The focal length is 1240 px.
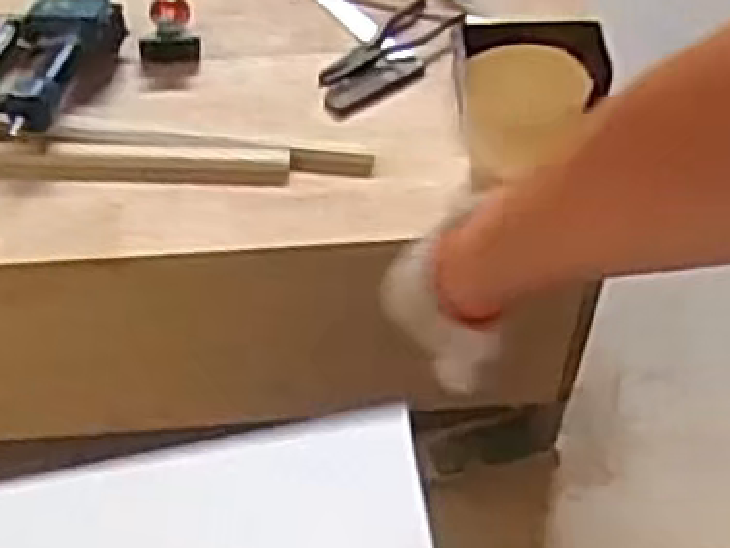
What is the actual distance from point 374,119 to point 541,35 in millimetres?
232

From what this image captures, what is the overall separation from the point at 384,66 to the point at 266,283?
1.068ft

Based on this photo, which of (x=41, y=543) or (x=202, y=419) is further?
(x=202, y=419)

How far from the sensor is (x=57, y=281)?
1.293 m

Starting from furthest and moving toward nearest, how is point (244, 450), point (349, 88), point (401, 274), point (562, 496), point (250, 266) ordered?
point (562, 496) > point (349, 88) > point (250, 266) > point (244, 450) > point (401, 274)

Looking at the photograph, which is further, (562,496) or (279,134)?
(562,496)

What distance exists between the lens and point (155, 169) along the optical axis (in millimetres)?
1360

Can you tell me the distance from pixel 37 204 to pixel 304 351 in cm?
36.3

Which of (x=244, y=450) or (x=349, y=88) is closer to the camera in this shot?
(x=244, y=450)

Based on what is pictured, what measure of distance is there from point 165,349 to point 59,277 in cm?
18.6

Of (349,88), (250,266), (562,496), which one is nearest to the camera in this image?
(250,266)

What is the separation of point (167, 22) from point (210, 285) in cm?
37.9

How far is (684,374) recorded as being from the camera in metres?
1.739

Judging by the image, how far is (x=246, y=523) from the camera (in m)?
0.977

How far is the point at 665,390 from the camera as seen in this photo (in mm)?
1736

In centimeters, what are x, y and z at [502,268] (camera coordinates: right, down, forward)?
(6.7, -0.3, 61.6)

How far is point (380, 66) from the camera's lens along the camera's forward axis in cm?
149.2

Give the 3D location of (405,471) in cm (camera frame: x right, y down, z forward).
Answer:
(3.0, 15.1, 96.4)

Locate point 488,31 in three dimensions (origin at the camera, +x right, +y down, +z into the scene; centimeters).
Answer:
(14.4, -28.3, 144.0)

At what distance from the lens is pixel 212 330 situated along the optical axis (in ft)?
4.628

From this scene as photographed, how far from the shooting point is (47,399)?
1449 millimetres

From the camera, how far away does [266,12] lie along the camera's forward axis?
1562 millimetres

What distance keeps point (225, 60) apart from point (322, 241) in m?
0.323
